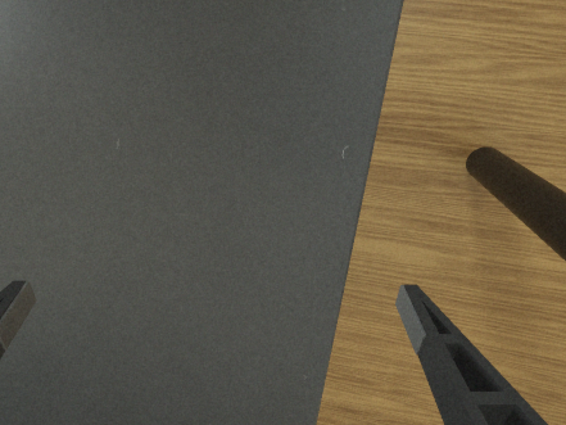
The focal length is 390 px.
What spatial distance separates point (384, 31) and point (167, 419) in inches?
15.43

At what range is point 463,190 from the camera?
44.59 inches

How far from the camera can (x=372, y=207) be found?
1.179 meters

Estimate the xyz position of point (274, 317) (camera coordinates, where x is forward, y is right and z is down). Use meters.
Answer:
(0.326, -0.009, 0.085)

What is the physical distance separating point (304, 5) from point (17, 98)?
0.224 m

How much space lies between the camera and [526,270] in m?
1.212

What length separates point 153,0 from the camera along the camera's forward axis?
0.234 meters

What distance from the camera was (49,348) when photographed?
37.2 cm

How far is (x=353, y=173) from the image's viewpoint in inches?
10.60

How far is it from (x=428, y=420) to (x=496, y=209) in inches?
32.07

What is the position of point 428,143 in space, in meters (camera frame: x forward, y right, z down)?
(1.087, 0.391, -0.194)

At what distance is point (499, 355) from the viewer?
1.342 m

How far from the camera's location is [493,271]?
1.225m

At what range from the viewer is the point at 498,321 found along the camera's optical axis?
1.292 metres

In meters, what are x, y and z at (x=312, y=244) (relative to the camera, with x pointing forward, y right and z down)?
(0.295, 0.021, 0.023)
